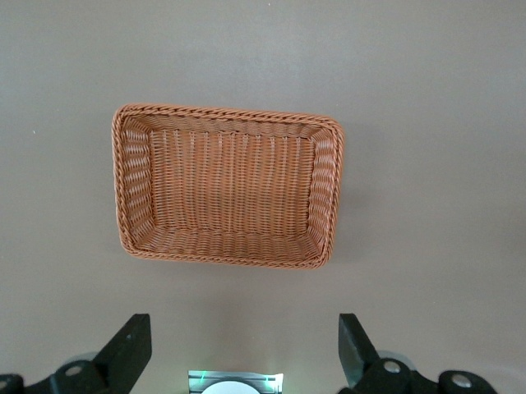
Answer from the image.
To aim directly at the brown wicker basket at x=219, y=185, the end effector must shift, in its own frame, up.
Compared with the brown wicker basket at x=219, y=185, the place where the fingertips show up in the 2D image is lower.
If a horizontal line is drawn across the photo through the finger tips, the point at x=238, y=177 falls above it.
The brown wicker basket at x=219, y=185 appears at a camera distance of 0.551 metres.
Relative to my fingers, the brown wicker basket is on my left.
